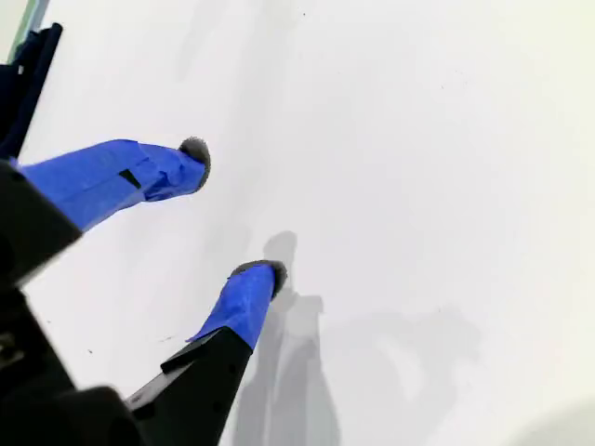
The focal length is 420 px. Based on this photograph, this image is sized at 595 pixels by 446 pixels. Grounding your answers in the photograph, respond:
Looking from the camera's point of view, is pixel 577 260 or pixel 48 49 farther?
pixel 48 49

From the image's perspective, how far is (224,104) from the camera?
0.722 feet

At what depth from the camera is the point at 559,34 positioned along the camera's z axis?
0.13 metres

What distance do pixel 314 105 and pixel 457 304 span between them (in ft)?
0.33

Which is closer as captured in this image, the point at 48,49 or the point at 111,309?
the point at 111,309

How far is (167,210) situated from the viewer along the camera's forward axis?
227 millimetres

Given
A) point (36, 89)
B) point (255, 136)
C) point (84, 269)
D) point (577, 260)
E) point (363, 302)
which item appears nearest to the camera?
point (577, 260)

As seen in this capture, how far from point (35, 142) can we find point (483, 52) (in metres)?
0.37

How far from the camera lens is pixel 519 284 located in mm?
116

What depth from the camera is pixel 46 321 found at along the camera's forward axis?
0.27m

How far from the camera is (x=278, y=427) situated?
0.497 feet

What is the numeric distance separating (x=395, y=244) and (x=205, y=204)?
10.5cm

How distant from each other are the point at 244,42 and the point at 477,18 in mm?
122

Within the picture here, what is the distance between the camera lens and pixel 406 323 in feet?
0.43

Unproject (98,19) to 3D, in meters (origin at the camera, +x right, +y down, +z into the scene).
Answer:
(-0.170, -0.170, 0.354)

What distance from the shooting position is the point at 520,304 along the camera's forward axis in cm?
11.5

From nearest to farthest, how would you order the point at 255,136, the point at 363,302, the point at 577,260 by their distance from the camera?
the point at 577,260
the point at 363,302
the point at 255,136

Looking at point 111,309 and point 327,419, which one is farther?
point 111,309

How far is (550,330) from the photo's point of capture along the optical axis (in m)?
0.11

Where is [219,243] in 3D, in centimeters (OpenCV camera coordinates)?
(-3.8, 1.0, 19.5)

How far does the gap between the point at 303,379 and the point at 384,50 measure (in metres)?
0.13

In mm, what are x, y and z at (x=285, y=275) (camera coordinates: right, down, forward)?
(-6, 21, 165)
